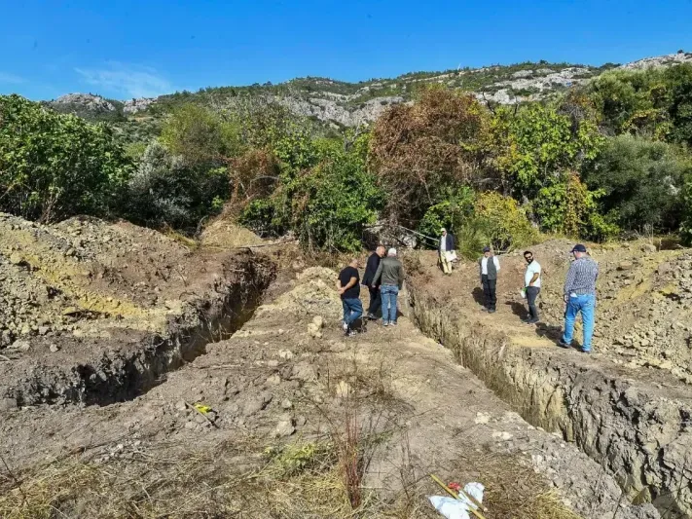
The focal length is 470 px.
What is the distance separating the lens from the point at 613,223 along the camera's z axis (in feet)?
51.1

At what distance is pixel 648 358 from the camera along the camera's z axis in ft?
22.7

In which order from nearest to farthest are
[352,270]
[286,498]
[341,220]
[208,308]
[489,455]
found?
[286,498]
[489,455]
[352,270]
[208,308]
[341,220]

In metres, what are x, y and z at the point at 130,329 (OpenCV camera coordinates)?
(-3.53, 1.15, 7.85)

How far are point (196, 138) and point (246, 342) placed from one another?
9.98 metres

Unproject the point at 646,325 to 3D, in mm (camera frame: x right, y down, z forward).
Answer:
(5172, 1138, 8003)

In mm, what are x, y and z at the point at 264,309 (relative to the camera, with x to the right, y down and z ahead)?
(-1870, 1138, 10884)

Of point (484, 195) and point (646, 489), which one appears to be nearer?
point (646, 489)

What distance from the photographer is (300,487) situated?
392 cm

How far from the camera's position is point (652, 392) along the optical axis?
5439 mm

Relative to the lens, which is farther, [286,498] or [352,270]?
[352,270]

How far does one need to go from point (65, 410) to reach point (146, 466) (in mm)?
1711

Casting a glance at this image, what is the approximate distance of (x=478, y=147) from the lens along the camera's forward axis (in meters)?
15.6

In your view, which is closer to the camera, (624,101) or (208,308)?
(208,308)

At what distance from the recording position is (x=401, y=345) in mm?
8221

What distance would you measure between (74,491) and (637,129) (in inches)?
999

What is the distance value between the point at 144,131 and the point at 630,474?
35.5 meters

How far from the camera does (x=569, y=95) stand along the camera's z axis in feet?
72.9

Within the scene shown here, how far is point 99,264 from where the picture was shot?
10112 mm

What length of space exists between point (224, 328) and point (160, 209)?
6921mm

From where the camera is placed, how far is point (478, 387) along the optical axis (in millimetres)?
6462

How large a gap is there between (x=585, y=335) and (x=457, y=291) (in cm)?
516

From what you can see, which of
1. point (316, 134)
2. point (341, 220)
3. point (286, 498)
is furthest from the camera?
point (316, 134)
